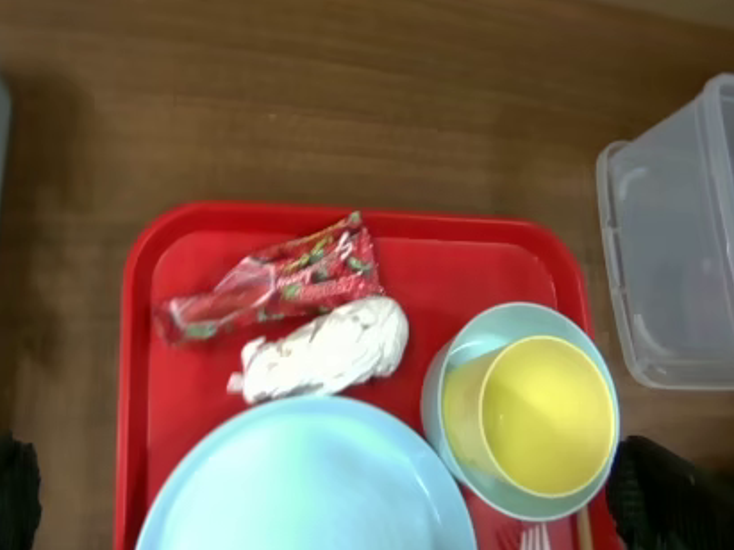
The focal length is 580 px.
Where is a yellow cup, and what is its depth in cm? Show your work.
Location: (527, 397)
Endpoints: (453, 454), (609, 391)
Size in pixels = √((609 − 453)² + (454 − 391)²) = 168 px
Physical size ≈ 8.4 cm
Depth = focal length × physical size ÷ size in pixels = 580 × 8.4 ÷ 168 = 29.0 cm
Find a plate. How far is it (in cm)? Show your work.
Location: (309, 499)
Endpoints: (161, 491), (458, 491)
Size in pixels = 458 − 161 = 297 px
Physical size ≈ 16.0 cm
Depth = focal length × physical size ÷ size in pixels = 580 × 16.0 ÷ 297 = 31.2 cm
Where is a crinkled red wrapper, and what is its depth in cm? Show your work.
Location: (309, 274)
Endpoints: (164, 335), (373, 251)
Size in pixels = √((373 − 164)² + (335 − 251)²) = 225 px
Physical size ≈ 13.2 cm
Depth = focal length × physical size ÷ size in pixels = 580 × 13.2 ÷ 225 = 34.0 cm
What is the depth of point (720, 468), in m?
0.410
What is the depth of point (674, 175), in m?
0.374
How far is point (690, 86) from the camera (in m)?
0.500
